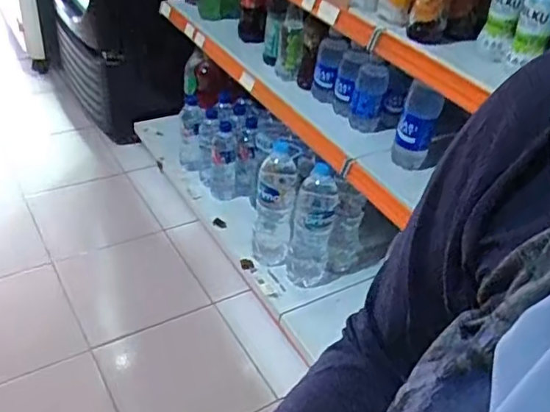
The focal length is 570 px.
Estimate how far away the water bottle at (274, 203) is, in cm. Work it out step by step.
Edge pixels: (280, 140), (269, 266)
Real size ≈ 29.3 cm
Size in the image = √((280 − 269)² + (266 − 140)²) = 126 px
Distance = focal length × real size / size in the image = 570 × 29.3 / 126 = 132.5 cm
